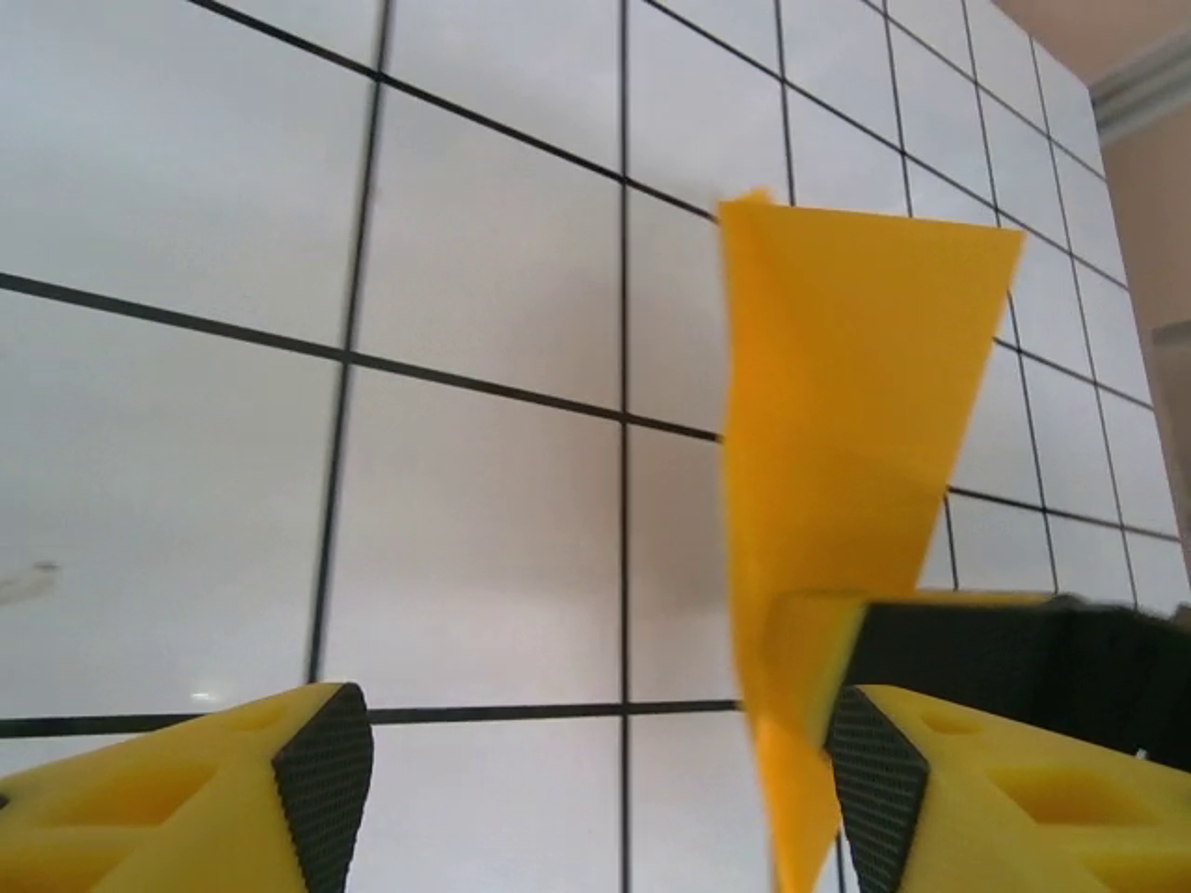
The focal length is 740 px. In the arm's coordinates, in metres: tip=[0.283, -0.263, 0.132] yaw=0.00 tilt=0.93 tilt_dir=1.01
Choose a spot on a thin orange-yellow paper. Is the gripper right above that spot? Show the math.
Thin orange-yellow paper: pixel (862, 315)
Spot straight below the gripper: (326, 693)
Offset right in the picture ≈ 0.084 m
Offset up in the picture ≈ 0.086 m
Picture right, in the arm's axes = (cos(yaw), sin(yaw)) = (cos(0.00), sin(0.00)) = (1.000, 0.000)
Picture up, in the arm's axes = (-sin(yaw), cos(yaw)) = (0.000, 1.000)
Move = offset right × picture right + offset up × picture up = 0.084 × (1.000, 0.000) + 0.086 × (0.000, 1.000) = (0.084, 0.086) m
Goal = tip + move = (0.283, -0.263) + (0.084, 0.086) = (0.367, -0.177) m
Distance to move = √(0.084² + 0.086²) = 0.120 m
Lined up (within 0.02 m)? 0.120 ≥ 0.02, so no
